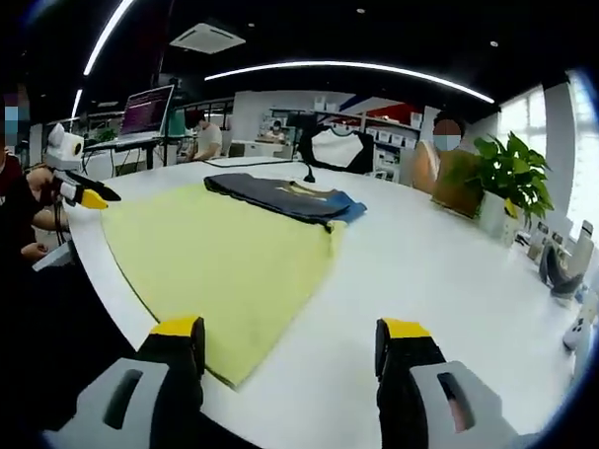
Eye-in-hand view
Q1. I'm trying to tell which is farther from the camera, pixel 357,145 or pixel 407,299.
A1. pixel 357,145

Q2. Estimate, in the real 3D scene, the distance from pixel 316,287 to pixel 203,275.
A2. 4.0 inches

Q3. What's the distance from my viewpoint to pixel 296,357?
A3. 4.4 inches

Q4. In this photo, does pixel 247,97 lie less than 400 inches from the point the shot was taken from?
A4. yep

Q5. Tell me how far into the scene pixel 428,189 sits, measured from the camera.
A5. 38.0 inches

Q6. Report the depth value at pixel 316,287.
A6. 7.1 inches

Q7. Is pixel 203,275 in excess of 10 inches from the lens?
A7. nope

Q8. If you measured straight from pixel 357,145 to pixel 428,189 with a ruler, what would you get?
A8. 19.2 inches

